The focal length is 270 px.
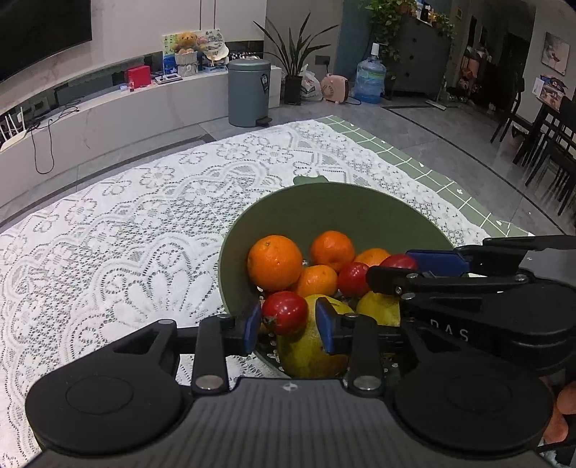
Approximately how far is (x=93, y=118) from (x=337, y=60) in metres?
2.05

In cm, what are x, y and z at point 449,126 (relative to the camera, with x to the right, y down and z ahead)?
(158.0, -111.9, 212.8)

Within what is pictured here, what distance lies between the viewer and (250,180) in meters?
0.39

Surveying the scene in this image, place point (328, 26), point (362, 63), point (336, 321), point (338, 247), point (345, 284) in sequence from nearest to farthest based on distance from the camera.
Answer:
1. point (336, 321)
2. point (345, 284)
3. point (338, 247)
4. point (328, 26)
5. point (362, 63)

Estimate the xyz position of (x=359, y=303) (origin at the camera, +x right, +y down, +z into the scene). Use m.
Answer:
(0.060, 0.054, 0.220)

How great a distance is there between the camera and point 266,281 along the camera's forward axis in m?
0.21

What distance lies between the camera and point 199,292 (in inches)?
9.97

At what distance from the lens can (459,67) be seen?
311.8 cm

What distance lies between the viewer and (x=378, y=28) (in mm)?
1854

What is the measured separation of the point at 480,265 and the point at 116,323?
1.029 ft

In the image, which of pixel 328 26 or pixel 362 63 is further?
pixel 362 63

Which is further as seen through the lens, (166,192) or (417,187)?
(417,187)

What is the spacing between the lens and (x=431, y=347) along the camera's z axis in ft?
0.27

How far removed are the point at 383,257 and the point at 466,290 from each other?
0.469ft

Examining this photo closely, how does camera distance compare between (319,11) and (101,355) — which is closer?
(101,355)

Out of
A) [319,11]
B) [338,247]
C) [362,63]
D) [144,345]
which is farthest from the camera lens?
[362,63]

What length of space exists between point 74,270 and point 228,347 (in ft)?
0.93

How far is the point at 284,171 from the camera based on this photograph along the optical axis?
0.42 meters

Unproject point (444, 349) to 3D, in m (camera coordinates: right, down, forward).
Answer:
(0.055, 0.038, 0.078)

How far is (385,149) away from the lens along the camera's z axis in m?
0.52

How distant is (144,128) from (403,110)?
7.203 ft

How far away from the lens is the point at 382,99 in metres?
2.30

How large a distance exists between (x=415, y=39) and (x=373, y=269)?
3028 mm
